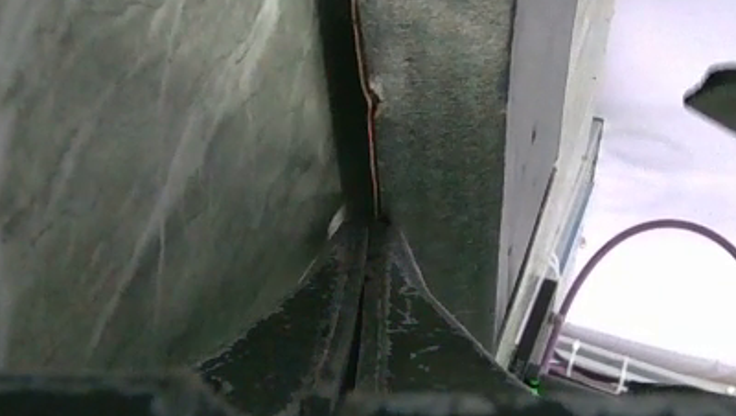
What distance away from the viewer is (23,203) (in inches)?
3.12

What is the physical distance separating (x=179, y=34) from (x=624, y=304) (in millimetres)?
790

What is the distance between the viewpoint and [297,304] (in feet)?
0.335

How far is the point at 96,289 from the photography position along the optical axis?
94 mm

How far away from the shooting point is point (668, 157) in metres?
0.692

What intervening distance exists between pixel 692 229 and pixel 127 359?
701mm

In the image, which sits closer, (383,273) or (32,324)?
(32,324)

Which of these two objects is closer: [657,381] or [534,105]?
[534,105]

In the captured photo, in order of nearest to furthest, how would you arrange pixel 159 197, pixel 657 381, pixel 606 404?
1. pixel 606 404
2. pixel 159 197
3. pixel 657 381

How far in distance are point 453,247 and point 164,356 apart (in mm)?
66

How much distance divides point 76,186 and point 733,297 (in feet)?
2.543

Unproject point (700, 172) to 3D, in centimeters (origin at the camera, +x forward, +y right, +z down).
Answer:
(68.7, 29.4, -3.2)

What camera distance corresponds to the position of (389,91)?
0.427 feet

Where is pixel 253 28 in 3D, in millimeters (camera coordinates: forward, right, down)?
(109, -16, -25)

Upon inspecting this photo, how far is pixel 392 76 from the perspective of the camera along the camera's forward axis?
0.128 meters

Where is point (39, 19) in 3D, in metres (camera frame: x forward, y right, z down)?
(0.074, -0.030, -0.018)

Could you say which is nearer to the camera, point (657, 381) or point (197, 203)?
point (197, 203)

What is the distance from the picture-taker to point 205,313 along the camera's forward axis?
0.120 m

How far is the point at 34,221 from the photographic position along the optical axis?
0.081 m

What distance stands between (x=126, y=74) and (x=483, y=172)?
75mm

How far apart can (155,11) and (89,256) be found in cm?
2.8

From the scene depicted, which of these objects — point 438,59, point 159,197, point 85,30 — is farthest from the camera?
point 438,59

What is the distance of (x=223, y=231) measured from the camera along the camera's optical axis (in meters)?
0.118
